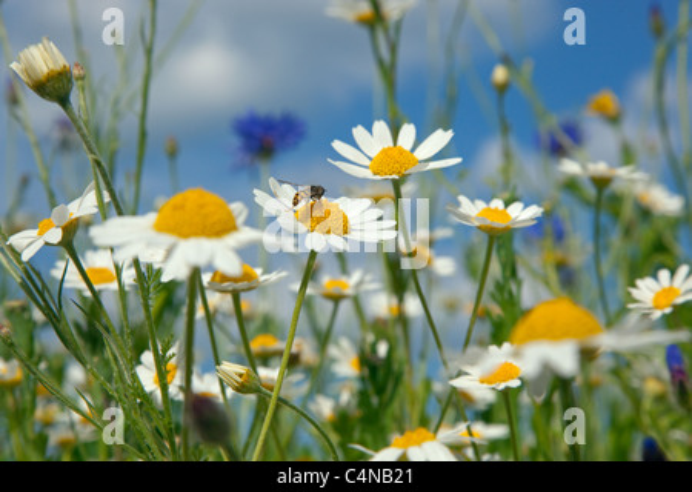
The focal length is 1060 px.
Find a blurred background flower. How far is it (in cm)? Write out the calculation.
Location: (266, 136)
Endpoints: (239, 143), (305, 125)
Span in the image = sqrt((305 - 239)**2 + (143 - 125)**2) = 68 px
Real span ~ 3.3 cm
Distance from the camera = focal length * real span / span in the image = 1060 * 3.3 / 68 = 51.4 cm
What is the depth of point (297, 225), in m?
0.20
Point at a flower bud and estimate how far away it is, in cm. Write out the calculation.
Location: (45, 71)
Endpoints: (25, 48), (68, 99)
Span in the image = sqrt((68 - 25)**2 + (99 - 48)**2) = 67 px
Real span ~ 1.3 cm
Distance from the camera = focal length * real span / span in the image = 1060 * 1.3 / 67 = 20.6 cm
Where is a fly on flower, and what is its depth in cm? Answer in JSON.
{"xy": [306, 192], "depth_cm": 21.7}
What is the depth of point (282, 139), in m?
0.51
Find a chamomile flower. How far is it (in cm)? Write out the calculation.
Location: (183, 234)
Endpoints: (91, 236), (260, 232)
Span in the image = sqrt((260 - 91)**2 + (236 - 232)**2) = 169 px
Real span ~ 2.8 cm
Distance from the camera = focal length * real span / span in the image = 1060 * 2.8 / 169 = 17.6 cm
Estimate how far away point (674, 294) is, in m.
0.25
